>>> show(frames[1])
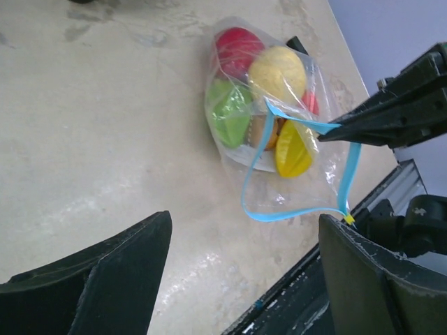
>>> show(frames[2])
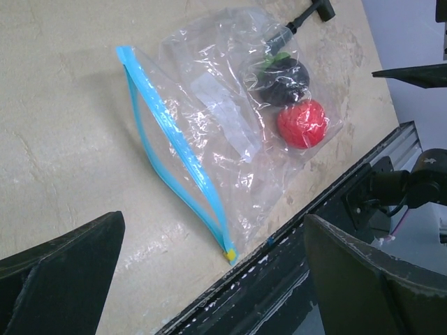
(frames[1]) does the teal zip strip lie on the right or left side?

Right.

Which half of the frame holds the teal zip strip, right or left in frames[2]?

Left.

